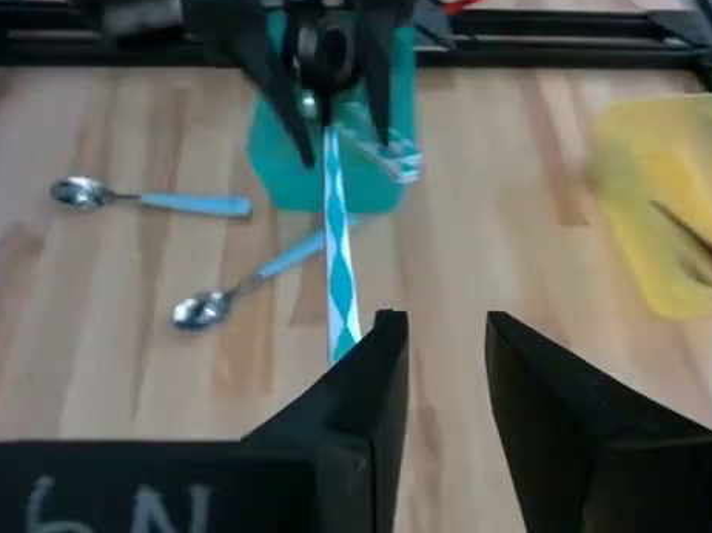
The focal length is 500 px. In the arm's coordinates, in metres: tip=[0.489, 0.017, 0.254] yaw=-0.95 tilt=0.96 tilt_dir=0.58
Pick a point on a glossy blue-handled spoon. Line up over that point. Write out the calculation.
Glossy blue-handled spoon: pixel (82, 193)
Going straight down, the gripper lands at: (406, 504)
Gap right in the picture ≈ -0.261 m
Gap up in the picture ≈ 0.216 m
Picture right, in the arm's axes = (cos(yaw), sin(yaw)) = (cos(-0.95), sin(-0.95)) = (0.582, -0.813)
Picture up, in the arm's axes = (-sin(yaw), cos(yaw)) = (0.813, 0.582)
Move = gap right · picture right + gap up · picture up = -0.261 · (0.582, -0.813) + 0.216 · (0.813, 0.582) = (0.024, 0.338) m
New position = tip + move = (0.489, 0.017) + (0.024, 0.338) = (0.513, 0.355) m
Length of the move = √(0.024² + 0.338²) = 0.339 m
Lined up before moving (within 0.02 m)? 0.339 ≥ 0.02, so no
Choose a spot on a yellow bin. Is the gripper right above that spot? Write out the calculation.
Yellow bin: pixel (695, 191)
Going straight down, the gripper lands at: (406, 504)
Gap right in the picture ≈ 0.269 m
Gap up in the picture ≈ 0.265 m
Picture right, in the arm's axes = (cos(yaw), sin(yaw)) = (cos(-0.95), sin(-0.95)) = (0.582, -0.813)
Picture up, in the arm's axes = (-sin(yaw), cos(yaw)) = (0.813, 0.582)
Move = gap right · picture right + gap up · picture up = 0.269 · (0.582, -0.813) + 0.265 · (0.813, 0.582) = (0.372, -0.064) m
New position = tip + move = (0.489, 0.017) + (0.372, -0.064) = (0.861, -0.047) m
Length of the move = √(0.372² + (-0.064)²) = 0.377 m
Lined up (within 0.02 m)? 0.377 ≥ 0.02, so no
